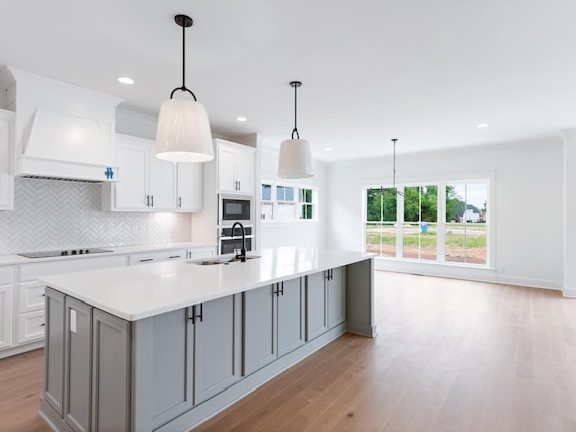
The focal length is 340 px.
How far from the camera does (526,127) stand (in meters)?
5.07

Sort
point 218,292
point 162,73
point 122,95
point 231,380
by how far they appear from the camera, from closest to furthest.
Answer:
point 218,292
point 231,380
point 162,73
point 122,95

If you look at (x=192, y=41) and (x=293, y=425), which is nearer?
(x=293, y=425)

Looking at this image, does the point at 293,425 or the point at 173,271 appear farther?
the point at 173,271

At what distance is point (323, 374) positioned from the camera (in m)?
2.78

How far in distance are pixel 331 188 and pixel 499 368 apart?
235 inches

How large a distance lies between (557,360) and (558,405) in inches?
35.2

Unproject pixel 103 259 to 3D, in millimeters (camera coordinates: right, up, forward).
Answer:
(-1988, -470, 3630)

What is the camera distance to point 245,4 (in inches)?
83.8

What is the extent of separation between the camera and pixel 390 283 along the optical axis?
6.23 m

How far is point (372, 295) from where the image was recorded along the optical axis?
3.64 m

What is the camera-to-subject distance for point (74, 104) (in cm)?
344

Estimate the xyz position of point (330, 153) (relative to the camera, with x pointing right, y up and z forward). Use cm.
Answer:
(90, 133, 710)

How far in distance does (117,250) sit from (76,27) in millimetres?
2367

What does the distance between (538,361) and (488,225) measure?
390cm

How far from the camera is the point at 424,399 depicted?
242 cm

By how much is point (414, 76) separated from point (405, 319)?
9.28 feet

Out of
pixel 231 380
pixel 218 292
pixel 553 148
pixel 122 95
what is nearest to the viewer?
pixel 218 292

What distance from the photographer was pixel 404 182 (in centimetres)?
726

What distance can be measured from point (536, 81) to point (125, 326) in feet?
13.5

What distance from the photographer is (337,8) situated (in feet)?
7.12

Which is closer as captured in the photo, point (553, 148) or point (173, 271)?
point (173, 271)

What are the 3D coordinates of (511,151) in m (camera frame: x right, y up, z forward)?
(4.05, 1.17, 6.08)
